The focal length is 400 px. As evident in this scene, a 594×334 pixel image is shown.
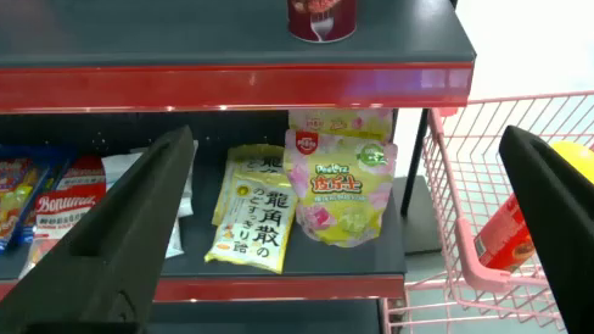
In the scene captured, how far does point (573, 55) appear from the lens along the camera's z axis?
1979 mm

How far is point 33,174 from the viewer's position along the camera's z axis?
79.9cm

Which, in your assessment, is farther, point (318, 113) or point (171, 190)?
point (318, 113)

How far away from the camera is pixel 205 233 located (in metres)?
0.730

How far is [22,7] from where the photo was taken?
453mm

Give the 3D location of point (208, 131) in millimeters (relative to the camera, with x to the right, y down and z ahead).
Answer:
(-181, -74, 836)

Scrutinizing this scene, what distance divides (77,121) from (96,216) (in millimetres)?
846

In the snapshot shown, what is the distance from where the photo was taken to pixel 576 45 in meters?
2.030

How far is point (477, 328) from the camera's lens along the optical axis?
1078 mm

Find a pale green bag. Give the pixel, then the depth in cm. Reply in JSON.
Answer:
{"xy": [337, 184], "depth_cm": 62.5}

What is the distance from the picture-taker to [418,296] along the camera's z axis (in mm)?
1127

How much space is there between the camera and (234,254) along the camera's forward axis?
0.683 meters

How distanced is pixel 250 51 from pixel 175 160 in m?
0.264

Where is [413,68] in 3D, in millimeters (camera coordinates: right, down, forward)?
(102, -86, 346)

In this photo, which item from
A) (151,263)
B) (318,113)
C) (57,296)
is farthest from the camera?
(318,113)

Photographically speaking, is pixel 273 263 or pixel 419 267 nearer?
pixel 273 263

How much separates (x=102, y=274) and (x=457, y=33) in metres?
0.373

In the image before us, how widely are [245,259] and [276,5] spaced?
1.368 feet
